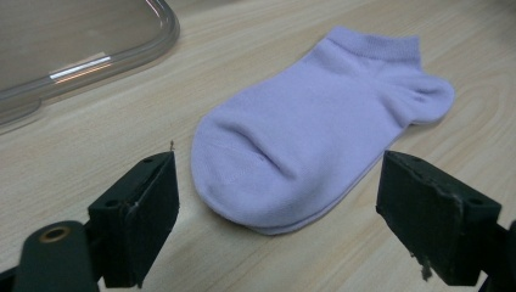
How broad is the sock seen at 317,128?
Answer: About 8.7 cm.
